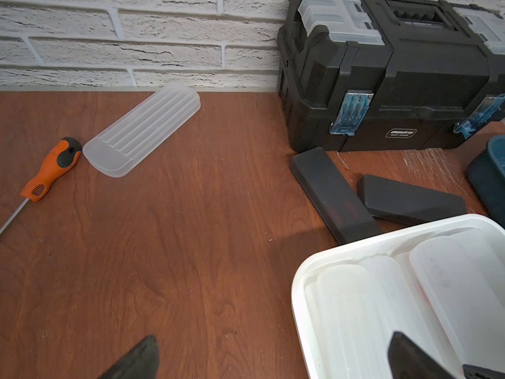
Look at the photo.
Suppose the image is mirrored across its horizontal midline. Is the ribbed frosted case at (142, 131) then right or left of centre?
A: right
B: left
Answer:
B
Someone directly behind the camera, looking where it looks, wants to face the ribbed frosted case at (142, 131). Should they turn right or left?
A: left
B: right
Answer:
A
